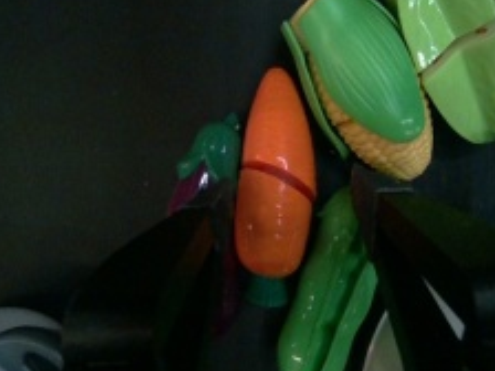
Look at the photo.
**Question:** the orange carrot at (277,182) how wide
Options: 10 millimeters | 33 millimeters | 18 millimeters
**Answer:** 33 millimeters

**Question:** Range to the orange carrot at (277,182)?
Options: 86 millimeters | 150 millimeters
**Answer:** 150 millimeters

